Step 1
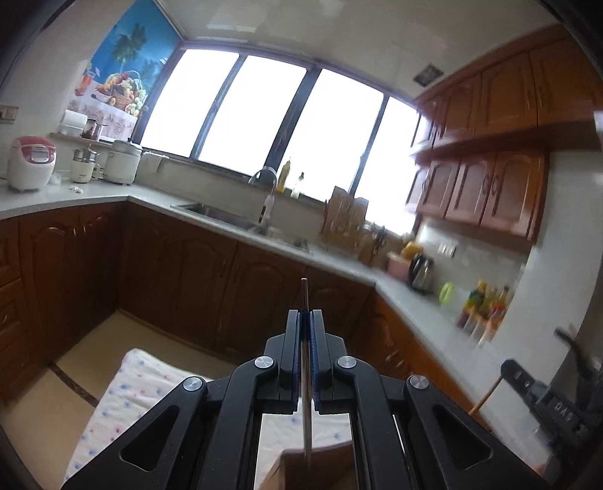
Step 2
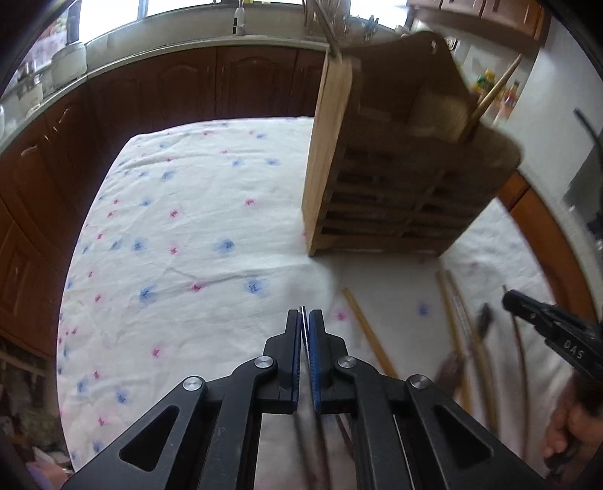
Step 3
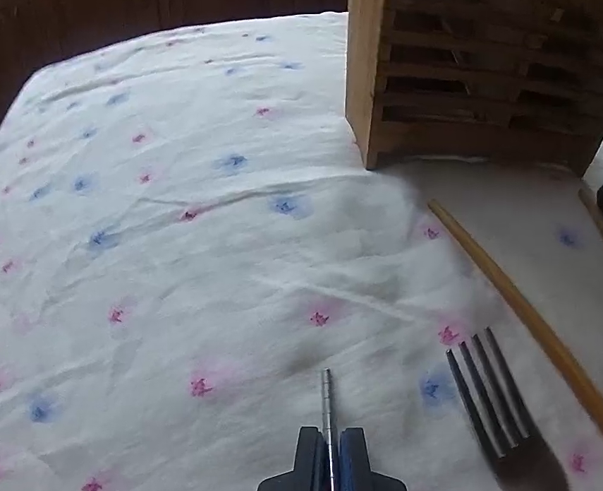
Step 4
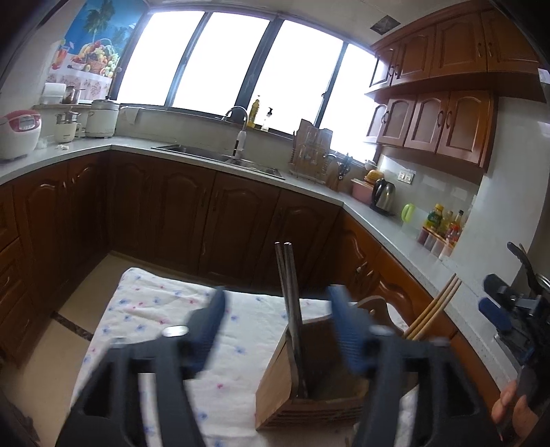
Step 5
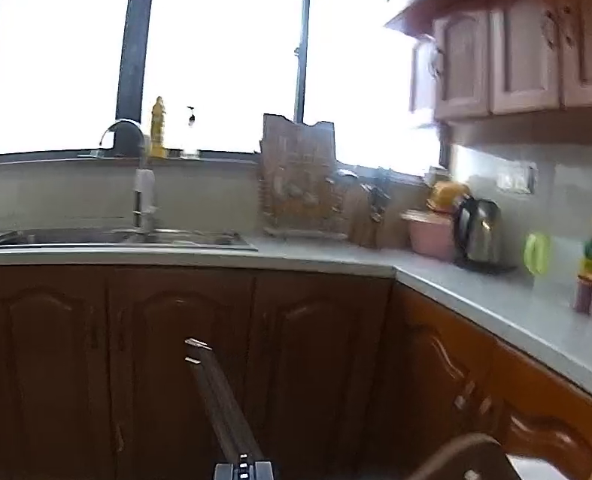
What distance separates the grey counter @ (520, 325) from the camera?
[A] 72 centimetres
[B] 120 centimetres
A
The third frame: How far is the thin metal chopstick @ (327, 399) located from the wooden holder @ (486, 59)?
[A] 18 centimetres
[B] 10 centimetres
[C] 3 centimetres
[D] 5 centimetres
A
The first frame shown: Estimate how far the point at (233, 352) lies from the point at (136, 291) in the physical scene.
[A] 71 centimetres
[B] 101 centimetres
A
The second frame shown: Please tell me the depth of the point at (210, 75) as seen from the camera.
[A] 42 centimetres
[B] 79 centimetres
B
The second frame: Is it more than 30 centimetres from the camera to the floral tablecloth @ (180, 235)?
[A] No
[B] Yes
A
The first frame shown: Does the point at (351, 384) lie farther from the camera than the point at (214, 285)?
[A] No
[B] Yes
A
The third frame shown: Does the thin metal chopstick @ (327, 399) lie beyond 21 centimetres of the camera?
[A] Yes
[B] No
B
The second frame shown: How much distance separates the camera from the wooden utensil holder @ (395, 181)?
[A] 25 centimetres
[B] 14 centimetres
B
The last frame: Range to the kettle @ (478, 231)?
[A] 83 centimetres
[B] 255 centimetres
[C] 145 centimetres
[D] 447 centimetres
C
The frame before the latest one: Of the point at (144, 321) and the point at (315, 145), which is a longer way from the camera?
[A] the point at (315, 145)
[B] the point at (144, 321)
A
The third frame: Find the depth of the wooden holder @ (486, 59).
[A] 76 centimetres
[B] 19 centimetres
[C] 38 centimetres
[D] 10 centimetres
B
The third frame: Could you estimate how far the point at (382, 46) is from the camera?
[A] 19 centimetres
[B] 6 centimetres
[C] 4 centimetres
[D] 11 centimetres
A
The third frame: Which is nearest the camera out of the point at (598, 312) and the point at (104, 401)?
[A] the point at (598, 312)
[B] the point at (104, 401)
B
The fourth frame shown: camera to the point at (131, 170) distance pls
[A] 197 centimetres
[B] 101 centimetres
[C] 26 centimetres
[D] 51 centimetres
B
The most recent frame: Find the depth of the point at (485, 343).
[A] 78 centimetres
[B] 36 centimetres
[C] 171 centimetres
A
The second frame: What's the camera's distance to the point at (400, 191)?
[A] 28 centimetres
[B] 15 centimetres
B
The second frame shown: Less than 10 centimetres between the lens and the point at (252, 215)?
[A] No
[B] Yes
A
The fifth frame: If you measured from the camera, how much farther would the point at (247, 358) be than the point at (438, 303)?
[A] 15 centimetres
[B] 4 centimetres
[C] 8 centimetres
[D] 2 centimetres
A
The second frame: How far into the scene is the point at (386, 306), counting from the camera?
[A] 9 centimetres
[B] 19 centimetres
B
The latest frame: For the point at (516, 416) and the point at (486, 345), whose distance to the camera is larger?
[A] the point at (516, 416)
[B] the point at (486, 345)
B
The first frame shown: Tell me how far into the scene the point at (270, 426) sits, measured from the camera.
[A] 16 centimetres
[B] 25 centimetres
B
